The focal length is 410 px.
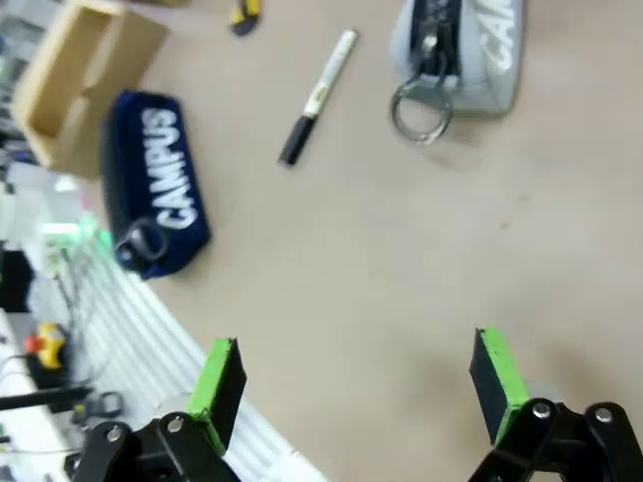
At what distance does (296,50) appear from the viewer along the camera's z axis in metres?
0.39

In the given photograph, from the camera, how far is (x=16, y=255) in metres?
1.84

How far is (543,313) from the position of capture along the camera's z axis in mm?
262

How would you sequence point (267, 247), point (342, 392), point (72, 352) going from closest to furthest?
point (342, 392) → point (267, 247) → point (72, 352)

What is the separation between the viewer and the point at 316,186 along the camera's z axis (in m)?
0.36

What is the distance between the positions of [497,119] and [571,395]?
0.702 feet

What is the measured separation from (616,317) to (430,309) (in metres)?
0.14

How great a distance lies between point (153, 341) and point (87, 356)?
248mm

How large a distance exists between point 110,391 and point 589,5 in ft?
3.10

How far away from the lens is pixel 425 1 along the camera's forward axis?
8.82 inches

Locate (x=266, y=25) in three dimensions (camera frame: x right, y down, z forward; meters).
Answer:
(-0.062, -0.236, 0.411)

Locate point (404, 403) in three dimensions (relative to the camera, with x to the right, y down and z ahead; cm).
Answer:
(6.5, 12.9, 30.7)

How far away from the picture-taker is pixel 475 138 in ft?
0.97

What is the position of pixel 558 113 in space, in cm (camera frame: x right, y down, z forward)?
(17.5, -9.5, 26.4)

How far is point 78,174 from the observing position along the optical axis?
51.3 centimetres

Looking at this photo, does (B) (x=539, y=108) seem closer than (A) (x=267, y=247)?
Yes

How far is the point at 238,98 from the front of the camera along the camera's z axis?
1.369 feet

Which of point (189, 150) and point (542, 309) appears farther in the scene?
point (189, 150)

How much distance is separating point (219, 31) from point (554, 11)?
36.9 cm

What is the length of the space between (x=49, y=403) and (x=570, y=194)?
72.1cm

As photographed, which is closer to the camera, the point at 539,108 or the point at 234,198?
the point at 539,108

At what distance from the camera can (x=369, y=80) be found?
34.4 centimetres

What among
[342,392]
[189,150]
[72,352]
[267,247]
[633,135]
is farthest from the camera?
[72,352]
